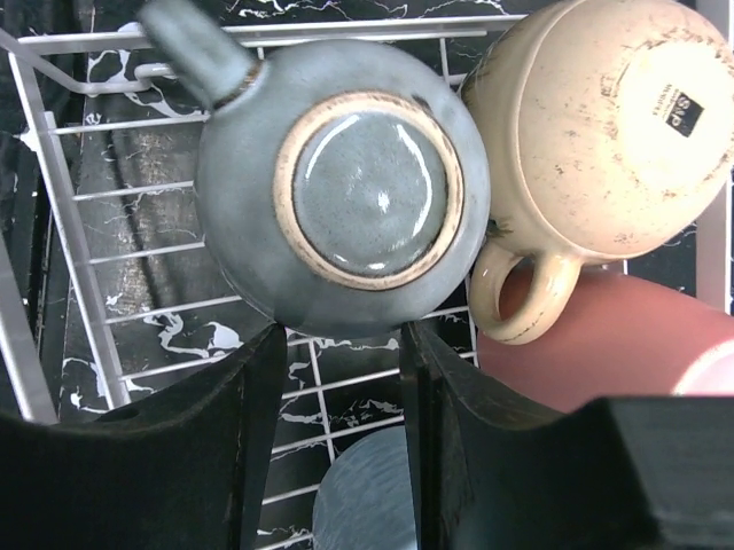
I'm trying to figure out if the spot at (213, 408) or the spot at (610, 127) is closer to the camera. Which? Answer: The spot at (213, 408)
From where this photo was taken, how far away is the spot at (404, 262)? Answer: ~12.7 cm
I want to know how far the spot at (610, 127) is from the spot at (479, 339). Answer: ~12.7 cm
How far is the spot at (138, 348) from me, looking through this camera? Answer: ~23.8 cm
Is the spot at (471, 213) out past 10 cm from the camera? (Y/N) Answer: Y
